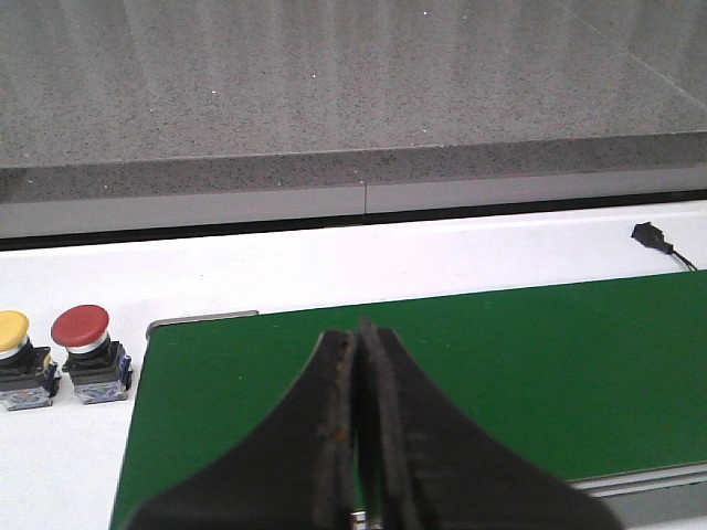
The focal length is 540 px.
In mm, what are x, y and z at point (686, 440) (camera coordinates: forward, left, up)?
(315, -192, -115)

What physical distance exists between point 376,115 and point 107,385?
36.9 centimetres

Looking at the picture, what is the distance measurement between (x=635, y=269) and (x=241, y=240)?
40.0cm

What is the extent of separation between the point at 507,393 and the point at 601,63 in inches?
20.81

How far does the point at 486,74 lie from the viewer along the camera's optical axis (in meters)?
0.67

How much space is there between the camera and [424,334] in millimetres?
384

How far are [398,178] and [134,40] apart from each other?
1.532ft

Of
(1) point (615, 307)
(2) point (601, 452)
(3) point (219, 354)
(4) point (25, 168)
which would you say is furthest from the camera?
(4) point (25, 168)

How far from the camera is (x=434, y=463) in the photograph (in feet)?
0.22

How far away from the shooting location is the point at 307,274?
1.752 feet

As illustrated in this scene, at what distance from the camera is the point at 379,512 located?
0.09 m

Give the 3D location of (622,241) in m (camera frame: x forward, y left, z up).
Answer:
(0.572, -0.281, -0.001)

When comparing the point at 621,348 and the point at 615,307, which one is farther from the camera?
the point at 615,307

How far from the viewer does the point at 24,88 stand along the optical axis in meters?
0.65

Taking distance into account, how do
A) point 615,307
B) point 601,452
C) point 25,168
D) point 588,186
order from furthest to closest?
point 588,186 > point 25,168 > point 615,307 > point 601,452

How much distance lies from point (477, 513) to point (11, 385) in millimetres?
443

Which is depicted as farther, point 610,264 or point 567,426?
point 610,264

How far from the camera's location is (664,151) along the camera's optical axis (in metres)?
0.57

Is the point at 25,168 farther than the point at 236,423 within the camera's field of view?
Yes

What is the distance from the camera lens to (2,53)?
735 mm

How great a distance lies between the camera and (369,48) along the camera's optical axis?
74.9 centimetres

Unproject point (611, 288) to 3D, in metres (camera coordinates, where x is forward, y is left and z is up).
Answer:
(0.418, -0.197, -0.037)

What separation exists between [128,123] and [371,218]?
0.28 m
